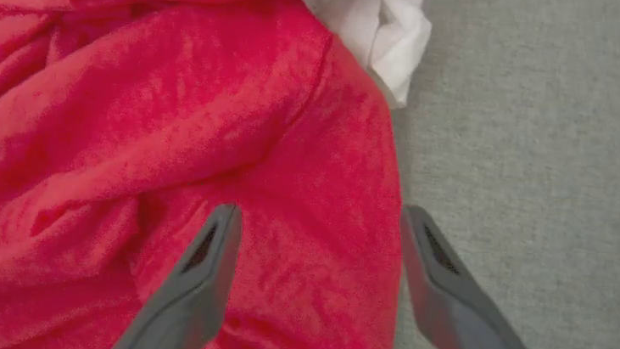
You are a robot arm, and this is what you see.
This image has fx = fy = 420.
Q1. Find the real distance, not the image one, between the spot at pixel (x=378, y=348) and the garment @ (x=120, y=139). Give it in cm. A rough figure will do.
A1. Around 13 cm, point to point.

Q2. Need depth of the garment @ (x=120, y=139) from the camera. Give it in cm. A rough figure will do.
A2. I'd say 17 cm.

Q3. Which one is less deep in the scene, the spot at pixel (x=165, y=31) or the spot at pixel (x=455, y=10)?
A3. I'd say the spot at pixel (x=165, y=31).

Q4. Distance between the spot at pixel (x=209, y=75) and the spot at pixel (x=112, y=188) please
Give it in cm. A rough figure will do.
A4. I get 5 cm.

Q5. What's the camera's distance to the spot at pixel (x=112, y=188) in cm? A rough figure will do.
A5. Around 15 cm.

Q6. Give the depth of the spot at pixel (x=378, y=348) relative to the camera. Give it in cm. A rough figure will do.
A6. Somewhere near 15 cm.

Q7. Quick check: how far is the spot at pixel (x=165, y=31) from the spot at pixel (x=270, y=133) in cm? A rough figure will do.
A7. 6 cm

Q8. What distance is the spot at pixel (x=14, y=292) from the camera at in cm? A rough figure will do.
A8. 16 cm or so.

